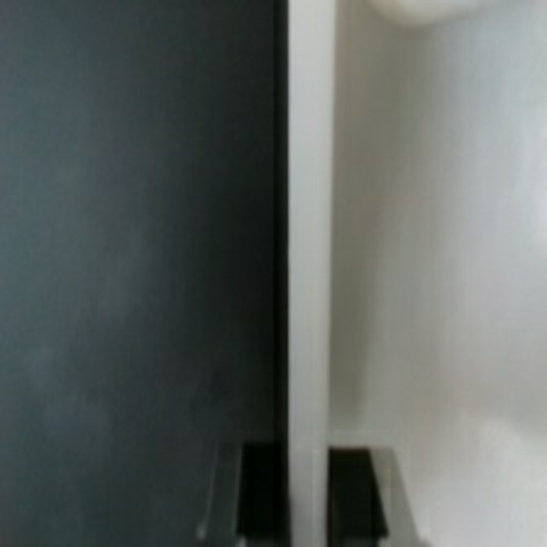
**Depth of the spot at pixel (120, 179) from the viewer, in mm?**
Roughly 105mm.

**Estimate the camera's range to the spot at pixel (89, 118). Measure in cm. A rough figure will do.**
Around 10cm.

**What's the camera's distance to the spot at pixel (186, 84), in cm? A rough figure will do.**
Its depth is about 10cm.

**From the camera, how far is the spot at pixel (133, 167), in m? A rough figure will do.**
Approximately 0.10m.

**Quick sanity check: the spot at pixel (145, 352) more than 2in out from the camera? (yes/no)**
Yes

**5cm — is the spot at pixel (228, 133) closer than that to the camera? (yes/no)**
No

